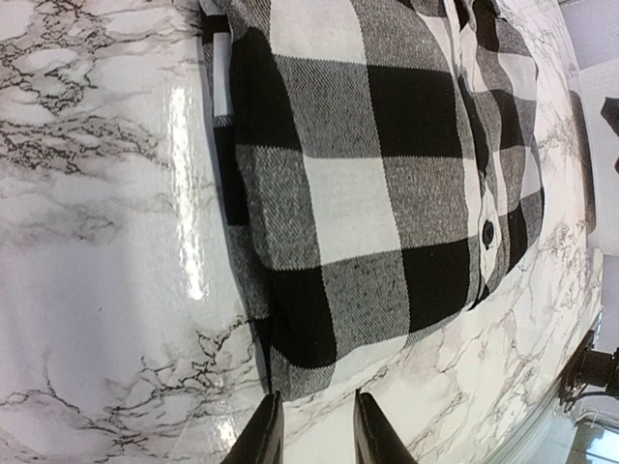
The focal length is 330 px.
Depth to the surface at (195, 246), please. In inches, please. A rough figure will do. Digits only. 5
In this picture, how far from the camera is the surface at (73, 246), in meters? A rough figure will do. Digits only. 0.09
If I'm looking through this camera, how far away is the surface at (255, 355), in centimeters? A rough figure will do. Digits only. 13
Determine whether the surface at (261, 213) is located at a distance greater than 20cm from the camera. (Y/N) N
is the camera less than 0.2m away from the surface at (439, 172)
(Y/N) Y
